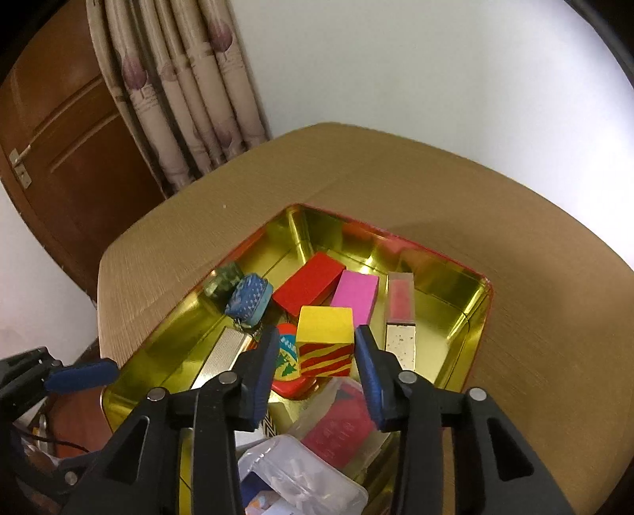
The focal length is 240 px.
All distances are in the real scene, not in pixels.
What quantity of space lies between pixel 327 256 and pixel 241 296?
81 millimetres

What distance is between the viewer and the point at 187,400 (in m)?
0.066

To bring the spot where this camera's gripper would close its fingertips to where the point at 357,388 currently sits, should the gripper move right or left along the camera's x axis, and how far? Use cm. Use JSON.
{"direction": "right", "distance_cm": 2.5}

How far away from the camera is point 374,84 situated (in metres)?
0.363

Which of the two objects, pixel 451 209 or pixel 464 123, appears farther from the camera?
pixel 464 123

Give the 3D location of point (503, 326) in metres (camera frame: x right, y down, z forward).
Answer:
(0.153, 0.046, 0.149)

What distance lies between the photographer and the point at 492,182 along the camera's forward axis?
0.896ft

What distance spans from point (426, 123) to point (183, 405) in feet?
1.597

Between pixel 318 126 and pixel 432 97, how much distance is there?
0.278 metres

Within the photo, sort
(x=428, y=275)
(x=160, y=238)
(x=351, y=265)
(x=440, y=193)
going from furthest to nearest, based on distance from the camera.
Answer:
(x=160, y=238) → (x=440, y=193) → (x=351, y=265) → (x=428, y=275)

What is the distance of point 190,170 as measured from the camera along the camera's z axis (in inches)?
28.48

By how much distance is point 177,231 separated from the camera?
1.042 ft

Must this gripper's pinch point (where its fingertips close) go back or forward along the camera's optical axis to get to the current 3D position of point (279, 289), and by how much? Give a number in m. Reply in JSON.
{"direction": "forward", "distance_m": 0.067}

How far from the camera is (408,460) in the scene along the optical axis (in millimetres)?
41

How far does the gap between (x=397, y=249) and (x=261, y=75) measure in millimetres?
756

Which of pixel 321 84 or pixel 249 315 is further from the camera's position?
pixel 321 84

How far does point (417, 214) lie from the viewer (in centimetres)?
24.8

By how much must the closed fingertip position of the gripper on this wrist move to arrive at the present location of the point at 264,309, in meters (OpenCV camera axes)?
(-0.042, -0.004, 0.059)

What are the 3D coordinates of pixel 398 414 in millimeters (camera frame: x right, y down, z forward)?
(25, 45, 61)

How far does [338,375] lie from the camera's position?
0.137m

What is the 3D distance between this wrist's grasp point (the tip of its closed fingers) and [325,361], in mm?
15

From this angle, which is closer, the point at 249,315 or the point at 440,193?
the point at 249,315

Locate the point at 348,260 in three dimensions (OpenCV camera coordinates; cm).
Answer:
(3.1, -0.8, 22.3)

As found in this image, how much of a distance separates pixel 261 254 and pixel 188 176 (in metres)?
0.709

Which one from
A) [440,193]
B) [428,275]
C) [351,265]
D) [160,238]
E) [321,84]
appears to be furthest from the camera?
[321,84]

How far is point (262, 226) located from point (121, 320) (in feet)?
0.728

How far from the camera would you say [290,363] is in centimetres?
15.4
